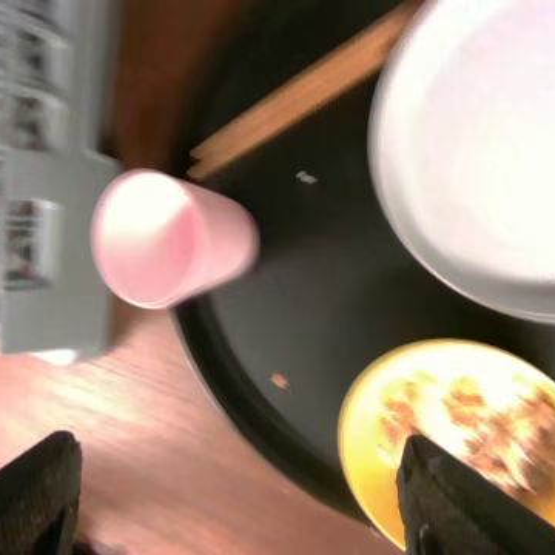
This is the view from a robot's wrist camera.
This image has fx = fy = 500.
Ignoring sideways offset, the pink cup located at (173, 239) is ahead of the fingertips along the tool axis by 0.246m.
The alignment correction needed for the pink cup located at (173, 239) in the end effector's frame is 0.044m to the left and 0.047m down.
